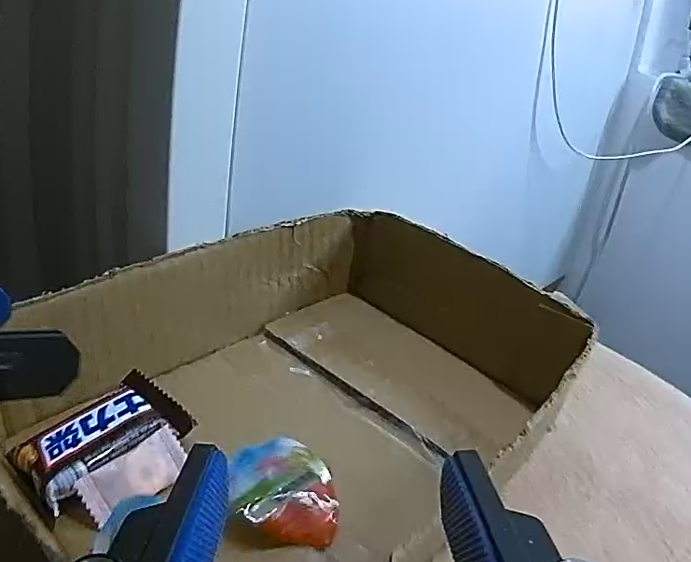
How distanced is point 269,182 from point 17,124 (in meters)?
0.161

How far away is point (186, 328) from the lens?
0.282m

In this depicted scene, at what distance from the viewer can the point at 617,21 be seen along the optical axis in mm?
572

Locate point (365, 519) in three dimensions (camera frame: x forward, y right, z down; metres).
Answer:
(0.220, 0.008, 0.097)

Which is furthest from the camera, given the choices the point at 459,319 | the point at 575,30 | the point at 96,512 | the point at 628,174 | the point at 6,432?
the point at 628,174

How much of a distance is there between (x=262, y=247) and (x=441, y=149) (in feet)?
0.597

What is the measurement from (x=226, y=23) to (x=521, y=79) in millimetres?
314

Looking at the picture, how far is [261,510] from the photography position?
7.79 inches

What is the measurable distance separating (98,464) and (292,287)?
0.545 ft

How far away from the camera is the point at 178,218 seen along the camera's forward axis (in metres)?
0.257

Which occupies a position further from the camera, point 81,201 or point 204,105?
point 81,201

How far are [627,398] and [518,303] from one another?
10.6 centimetres

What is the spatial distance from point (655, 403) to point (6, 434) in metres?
0.366

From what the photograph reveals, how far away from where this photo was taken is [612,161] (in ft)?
2.300

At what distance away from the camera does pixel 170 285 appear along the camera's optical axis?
0.265m

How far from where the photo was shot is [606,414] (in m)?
0.310

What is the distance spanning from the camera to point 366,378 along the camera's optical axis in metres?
0.300

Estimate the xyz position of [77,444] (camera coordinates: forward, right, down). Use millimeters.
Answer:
(196, -102, 61)

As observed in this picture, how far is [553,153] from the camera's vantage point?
0.582m

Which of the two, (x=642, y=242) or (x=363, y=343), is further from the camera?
(x=642, y=242)

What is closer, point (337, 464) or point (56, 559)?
point (56, 559)

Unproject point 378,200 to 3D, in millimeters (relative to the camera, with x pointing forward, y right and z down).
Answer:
(387, 22, -55)

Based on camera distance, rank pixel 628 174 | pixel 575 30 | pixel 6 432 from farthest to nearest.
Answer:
1. pixel 628 174
2. pixel 575 30
3. pixel 6 432
